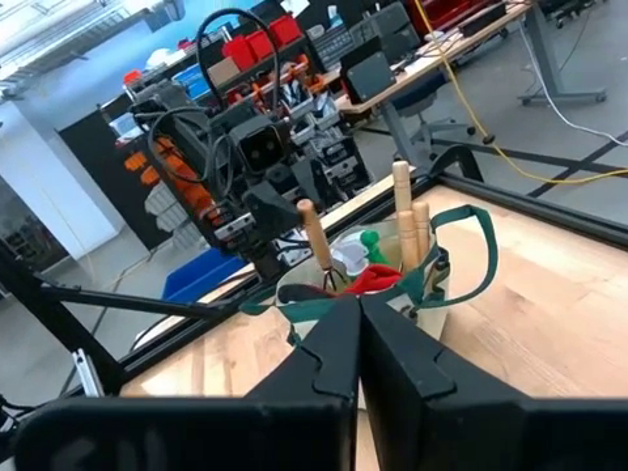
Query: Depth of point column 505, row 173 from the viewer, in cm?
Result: 251 cm
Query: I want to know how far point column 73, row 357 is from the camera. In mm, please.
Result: 749 mm
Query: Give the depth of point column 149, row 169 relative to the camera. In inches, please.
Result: 110 in
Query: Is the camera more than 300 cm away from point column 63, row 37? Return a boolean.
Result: True
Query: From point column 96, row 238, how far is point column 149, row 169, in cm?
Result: 314 cm
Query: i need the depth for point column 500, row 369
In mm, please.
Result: 412 mm
